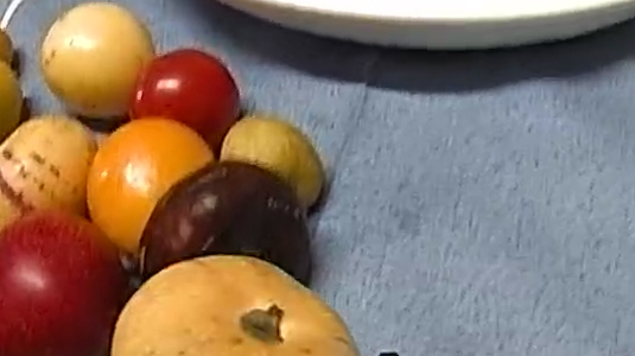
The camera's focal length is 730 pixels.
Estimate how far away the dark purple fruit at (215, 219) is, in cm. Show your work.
True size ≈ 3.5 cm
Opposite edges: (149, 217), (306, 223)
Size in the image = √((306 - 149)² + (223 - 217)²) = 157 px
Distance = focal length × true size / size in the image = 730 × 3.5 / 157 = 16.3 cm
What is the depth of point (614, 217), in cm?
17.7
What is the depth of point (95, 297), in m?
0.159
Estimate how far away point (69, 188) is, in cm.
18.9
